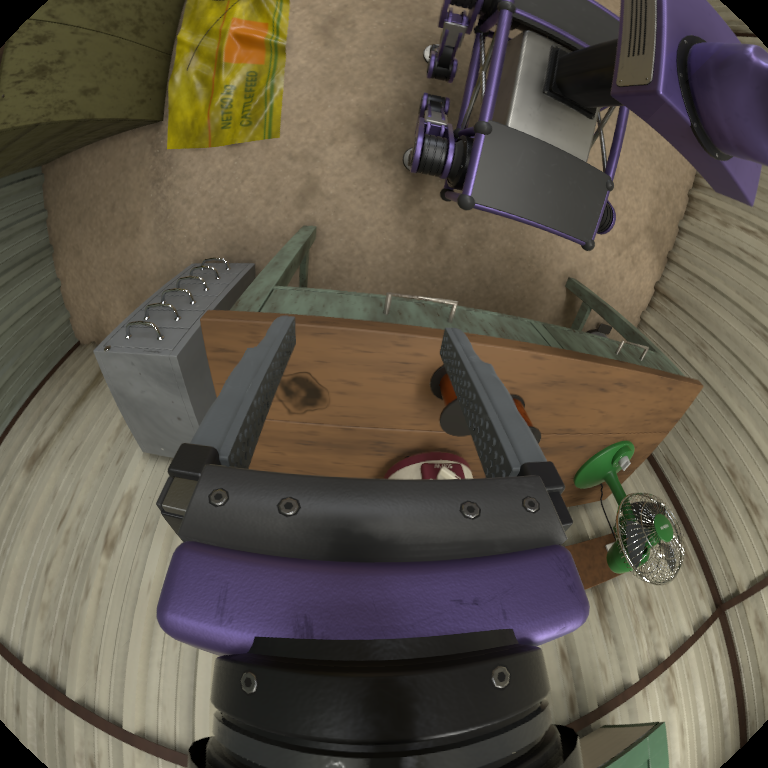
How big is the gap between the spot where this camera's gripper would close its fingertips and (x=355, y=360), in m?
0.27

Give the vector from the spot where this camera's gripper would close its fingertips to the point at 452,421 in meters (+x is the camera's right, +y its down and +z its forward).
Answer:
(0.101, 0.078, 0.243)

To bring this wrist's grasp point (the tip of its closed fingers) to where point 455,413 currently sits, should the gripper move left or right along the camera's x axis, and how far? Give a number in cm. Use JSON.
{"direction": "right", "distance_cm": 10.3}

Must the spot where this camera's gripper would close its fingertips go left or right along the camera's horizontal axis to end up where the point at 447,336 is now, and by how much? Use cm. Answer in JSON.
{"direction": "right", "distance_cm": 4.1}

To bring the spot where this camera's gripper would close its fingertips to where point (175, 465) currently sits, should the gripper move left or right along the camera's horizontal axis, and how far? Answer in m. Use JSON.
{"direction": "left", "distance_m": 0.047}

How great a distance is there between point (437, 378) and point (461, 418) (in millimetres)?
78

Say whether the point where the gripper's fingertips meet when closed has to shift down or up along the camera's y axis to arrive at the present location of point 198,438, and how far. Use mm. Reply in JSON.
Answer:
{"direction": "down", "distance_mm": 43}

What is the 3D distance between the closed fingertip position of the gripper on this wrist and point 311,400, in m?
0.33

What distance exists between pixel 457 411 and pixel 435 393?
3.28 inches

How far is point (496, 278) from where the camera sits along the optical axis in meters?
1.14

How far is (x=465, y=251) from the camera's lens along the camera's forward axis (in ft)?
3.48

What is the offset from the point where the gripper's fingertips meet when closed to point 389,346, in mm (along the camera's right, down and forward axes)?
(15, -25, 255)

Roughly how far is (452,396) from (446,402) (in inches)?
0.57

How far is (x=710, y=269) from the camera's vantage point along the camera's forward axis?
0.77 meters

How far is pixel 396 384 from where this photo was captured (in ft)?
1.53

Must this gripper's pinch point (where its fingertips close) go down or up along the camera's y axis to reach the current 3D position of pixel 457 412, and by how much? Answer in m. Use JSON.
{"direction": "down", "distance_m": 0.065}

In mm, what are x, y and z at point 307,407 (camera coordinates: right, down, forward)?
(-123, 38, 484)

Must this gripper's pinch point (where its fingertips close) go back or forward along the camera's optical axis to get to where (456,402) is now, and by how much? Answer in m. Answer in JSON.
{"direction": "forward", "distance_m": 0.220}

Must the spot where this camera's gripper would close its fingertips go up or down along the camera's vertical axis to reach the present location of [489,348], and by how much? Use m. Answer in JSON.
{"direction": "up", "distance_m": 0.025}

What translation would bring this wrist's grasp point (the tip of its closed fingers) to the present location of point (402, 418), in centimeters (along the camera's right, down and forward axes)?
(3.9, 8.5, 34.8)
